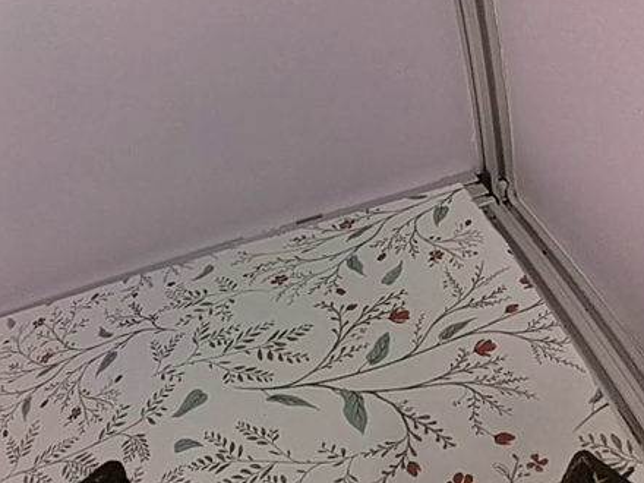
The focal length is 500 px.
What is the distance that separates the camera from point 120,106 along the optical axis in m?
0.462

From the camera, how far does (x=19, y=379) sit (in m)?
0.434

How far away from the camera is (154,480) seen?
1.012 ft

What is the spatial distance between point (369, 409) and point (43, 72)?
0.436 meters

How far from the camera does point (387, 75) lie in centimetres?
47.8

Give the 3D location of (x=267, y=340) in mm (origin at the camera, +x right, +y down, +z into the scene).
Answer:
(-45, 80, 397)

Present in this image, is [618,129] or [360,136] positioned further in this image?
[360,136]

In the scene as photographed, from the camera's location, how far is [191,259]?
0.529 metres

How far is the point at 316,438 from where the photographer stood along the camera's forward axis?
1.011 ft

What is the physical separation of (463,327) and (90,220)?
0.412 metres

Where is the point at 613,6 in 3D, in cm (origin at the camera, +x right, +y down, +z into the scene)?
(17.4, -14.1, 24.1)

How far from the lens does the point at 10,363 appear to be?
460 mm

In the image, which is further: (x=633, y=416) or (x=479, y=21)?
(x=479, y=21)

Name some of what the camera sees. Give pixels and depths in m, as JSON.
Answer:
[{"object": "pale walls", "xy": [164, 62], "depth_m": 0.445}]

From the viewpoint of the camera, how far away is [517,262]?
1.320 feet

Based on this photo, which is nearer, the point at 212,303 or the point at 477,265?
the point at 477,265

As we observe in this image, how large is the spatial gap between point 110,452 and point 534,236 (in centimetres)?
40.6

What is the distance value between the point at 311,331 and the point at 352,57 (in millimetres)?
264
